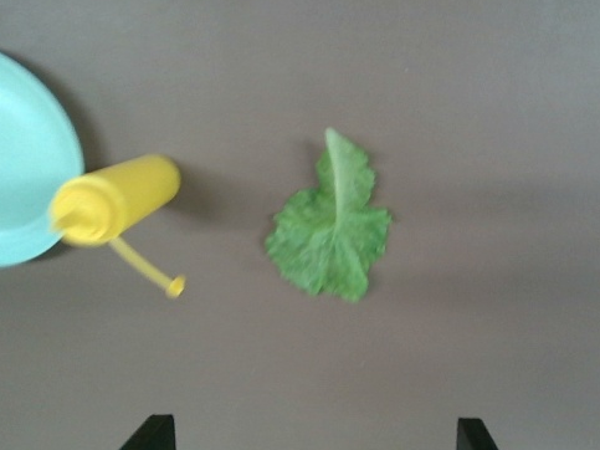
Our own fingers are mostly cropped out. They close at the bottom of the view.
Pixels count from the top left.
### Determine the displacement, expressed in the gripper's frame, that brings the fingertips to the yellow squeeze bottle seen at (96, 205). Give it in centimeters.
Shift 15.7 centimeters left, 7.4 centimeters up and 16.3 centimeters forward.

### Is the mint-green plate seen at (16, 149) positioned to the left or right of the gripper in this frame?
Looks like left.

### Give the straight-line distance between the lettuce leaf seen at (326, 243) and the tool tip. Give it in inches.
The gap is 12.4 inches.

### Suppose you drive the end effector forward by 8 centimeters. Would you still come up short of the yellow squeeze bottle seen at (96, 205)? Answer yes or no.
yes

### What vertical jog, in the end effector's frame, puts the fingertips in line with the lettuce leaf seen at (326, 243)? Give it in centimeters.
The TCP, moving up or down in the end effector's frame to center on the lettuce leaf seen at (326, 243), needs to go 3.5 centimeters up.

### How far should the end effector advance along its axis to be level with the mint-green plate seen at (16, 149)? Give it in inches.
11.5 inches along the approach axis.

